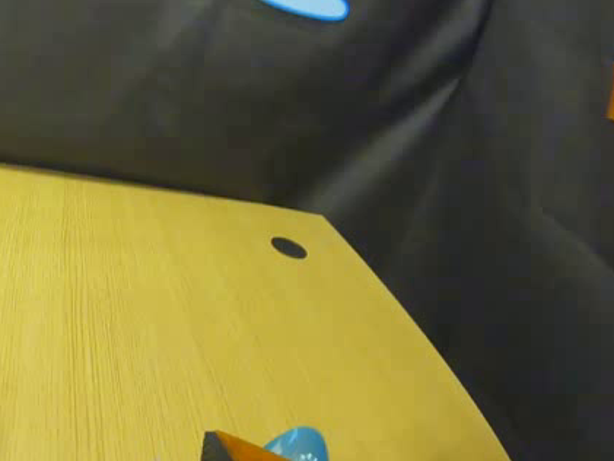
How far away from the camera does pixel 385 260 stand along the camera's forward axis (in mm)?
776

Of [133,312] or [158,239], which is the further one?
[158,239]

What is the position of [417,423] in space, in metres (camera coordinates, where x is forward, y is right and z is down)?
(0.418, 0.127, 0.200)

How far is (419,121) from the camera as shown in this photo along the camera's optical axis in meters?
0.770

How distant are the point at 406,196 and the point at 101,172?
47.3 cm

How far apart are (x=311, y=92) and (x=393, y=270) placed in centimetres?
34.1

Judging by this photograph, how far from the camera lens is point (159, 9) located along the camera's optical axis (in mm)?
503

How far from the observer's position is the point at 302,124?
689mm

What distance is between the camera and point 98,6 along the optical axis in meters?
0.463

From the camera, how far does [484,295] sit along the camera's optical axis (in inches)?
31.56

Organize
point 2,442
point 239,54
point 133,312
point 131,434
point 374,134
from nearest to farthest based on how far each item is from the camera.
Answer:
point 2,442, point 131,434, point 133,312, point 239,54, point 374,134

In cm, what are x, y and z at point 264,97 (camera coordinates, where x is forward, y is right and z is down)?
(64.3, -4.8, -21.1)

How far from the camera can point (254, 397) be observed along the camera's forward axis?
351 mm

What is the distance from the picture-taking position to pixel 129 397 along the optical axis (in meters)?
0.290

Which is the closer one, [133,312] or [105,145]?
[133,312]

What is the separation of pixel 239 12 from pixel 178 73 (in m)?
0.128

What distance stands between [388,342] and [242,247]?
0.220m

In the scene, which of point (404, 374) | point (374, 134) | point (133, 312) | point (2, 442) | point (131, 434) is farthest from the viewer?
point (374, 134)

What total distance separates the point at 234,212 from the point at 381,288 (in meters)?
0.242

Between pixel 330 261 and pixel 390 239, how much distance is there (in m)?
0.165

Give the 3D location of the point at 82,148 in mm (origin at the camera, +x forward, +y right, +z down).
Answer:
(562, -291, -130)

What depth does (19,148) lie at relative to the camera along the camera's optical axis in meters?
0.520

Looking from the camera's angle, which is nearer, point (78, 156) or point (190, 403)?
point (190, 403)
